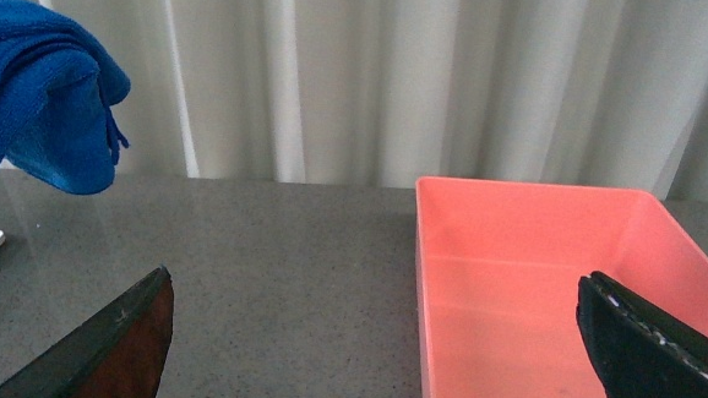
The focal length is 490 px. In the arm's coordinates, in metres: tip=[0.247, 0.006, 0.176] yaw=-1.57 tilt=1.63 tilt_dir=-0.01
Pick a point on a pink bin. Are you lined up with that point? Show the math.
Pink bin: at (513, 392)
Where the gripper would land if it went straight down: below the picture
Error right in the picture ≈ 0.146 m
Error up in the picture ≈ 0.209 m
Picture right, in the arm's axes = (cos(yaw), sin(yaw)) = (cos(-1.57), sin(-1.57)) = (0.001, -1.000)
Picture up, in the arm's axes = (-sin(yaw), cos(yaw)) = (1.000, 0.001)
Move = error right × picture right + error up × picture up = 0.146 × (0.001, -1.000) + 0.209 × (1.000, 0.001) = (0.209, -0.146) m
Target = tip + move = (0.247, 0.006) + (0.209, -0.146) = (0.456, -0.140) m
Length of the move = √(0.209² + (-0.146)²) = 0.255 m
Lined up (within 0.02 m)? 0.255 ≥ 0.02, so no
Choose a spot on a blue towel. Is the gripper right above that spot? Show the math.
Blue towel: at (28, 86)
Where the gripper would land if it went straight down: below the picture
Error right in the picture ≈ -0.166 m
Error up in the picture ≈ 0.170 m
Picture right, in the arm's axes = (cos(yaw), sin(yaw)) = (cos(-1.57), sin(-1.57)) = (0.001, -1.000)
Picture up, in the arm's axes = (-sin(yaw), cos(yaw)) = (1.000, 0.001)
Move = error right × picture right + error up × picture up = -0.166 × (0.001, -1.000) + 0.170 × (1.000, 0.001) = (0.170, 0.166) m
Target = tip + move = (0.247, 0.006) + (0.170, 0.166) = (0.417, 0.172) m
Length of the move = √(0.170² + 0.166²) = 0.238 m
Lined up (within 0.02 m)? 0.238 ≥ 0.02, so no
